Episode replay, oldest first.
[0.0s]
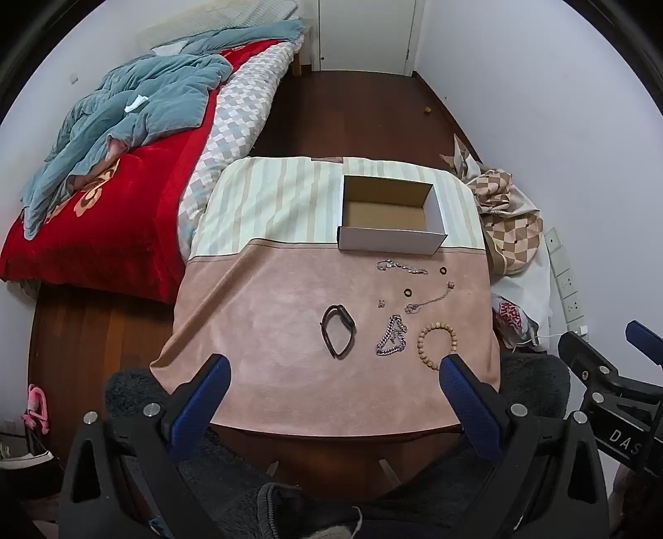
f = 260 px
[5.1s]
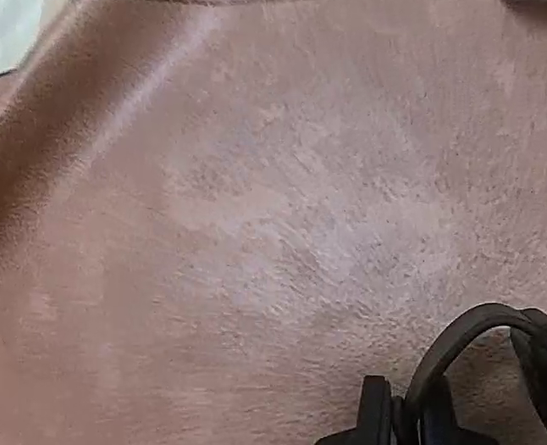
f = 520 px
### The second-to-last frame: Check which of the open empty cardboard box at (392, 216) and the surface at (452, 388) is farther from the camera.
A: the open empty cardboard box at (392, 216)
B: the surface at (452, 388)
A

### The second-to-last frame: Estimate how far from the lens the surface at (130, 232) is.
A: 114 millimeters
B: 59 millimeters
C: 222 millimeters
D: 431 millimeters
D

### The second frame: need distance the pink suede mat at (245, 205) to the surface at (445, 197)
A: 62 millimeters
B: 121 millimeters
A

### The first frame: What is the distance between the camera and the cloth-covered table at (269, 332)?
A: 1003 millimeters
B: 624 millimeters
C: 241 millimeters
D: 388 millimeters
D

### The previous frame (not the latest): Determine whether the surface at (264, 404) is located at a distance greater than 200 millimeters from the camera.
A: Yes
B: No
A

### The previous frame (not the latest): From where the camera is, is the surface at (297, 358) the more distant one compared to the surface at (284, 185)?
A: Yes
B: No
B

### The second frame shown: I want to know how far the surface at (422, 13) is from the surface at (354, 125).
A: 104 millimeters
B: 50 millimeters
B

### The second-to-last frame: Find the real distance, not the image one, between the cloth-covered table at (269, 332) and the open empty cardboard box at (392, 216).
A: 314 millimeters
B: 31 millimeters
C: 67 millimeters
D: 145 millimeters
A

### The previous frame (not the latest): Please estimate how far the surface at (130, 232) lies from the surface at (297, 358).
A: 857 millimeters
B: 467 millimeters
B

